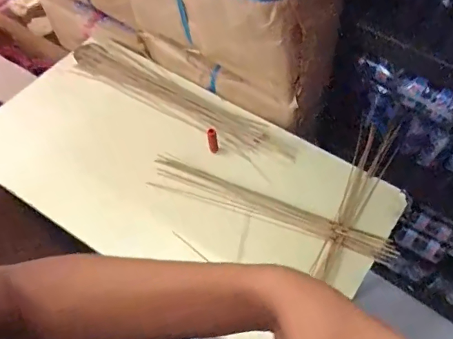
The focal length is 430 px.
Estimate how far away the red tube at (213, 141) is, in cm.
80.1
